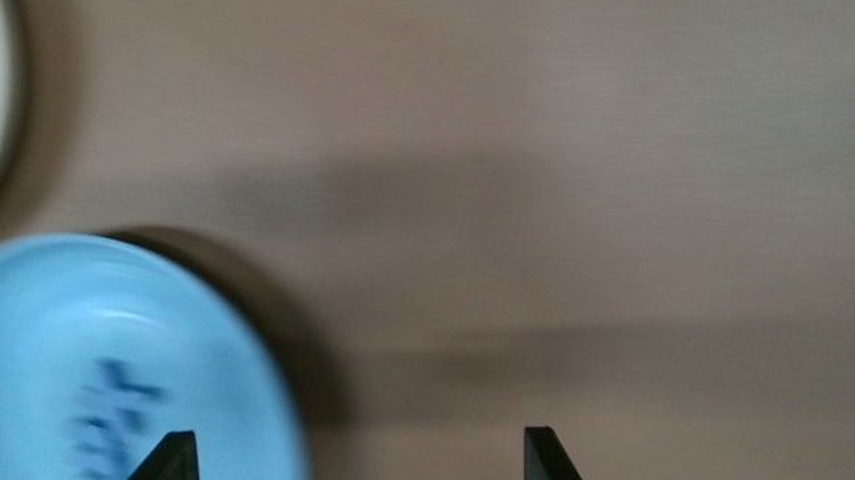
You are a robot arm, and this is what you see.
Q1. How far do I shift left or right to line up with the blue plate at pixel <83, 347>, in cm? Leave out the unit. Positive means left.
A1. +13.8

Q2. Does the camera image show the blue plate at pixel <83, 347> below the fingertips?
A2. no

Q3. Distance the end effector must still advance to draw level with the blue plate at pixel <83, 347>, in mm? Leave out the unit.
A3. 99

